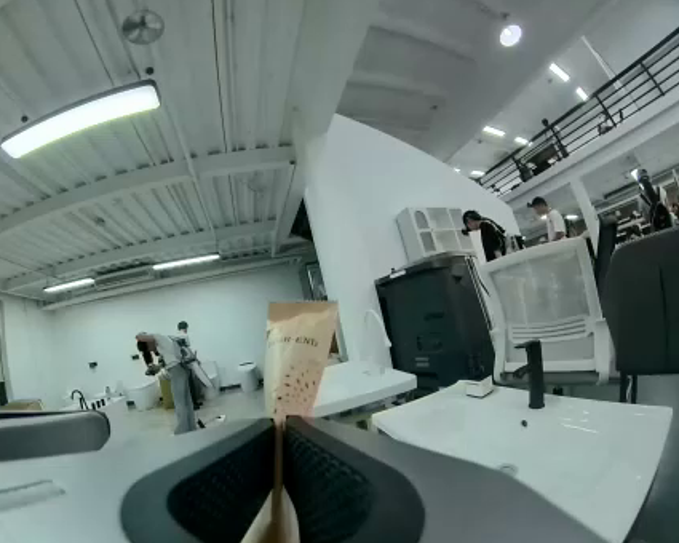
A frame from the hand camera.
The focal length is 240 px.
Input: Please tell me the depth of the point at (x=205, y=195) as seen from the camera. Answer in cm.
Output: 269.8 cm
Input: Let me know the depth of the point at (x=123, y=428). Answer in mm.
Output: 2051 mm
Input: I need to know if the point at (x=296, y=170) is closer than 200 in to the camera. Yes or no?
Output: Yes
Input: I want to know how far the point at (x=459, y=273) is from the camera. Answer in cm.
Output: 146.8 cm
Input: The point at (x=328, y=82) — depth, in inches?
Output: 58.7 in
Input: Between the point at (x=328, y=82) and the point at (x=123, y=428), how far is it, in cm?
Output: 455.2 cm
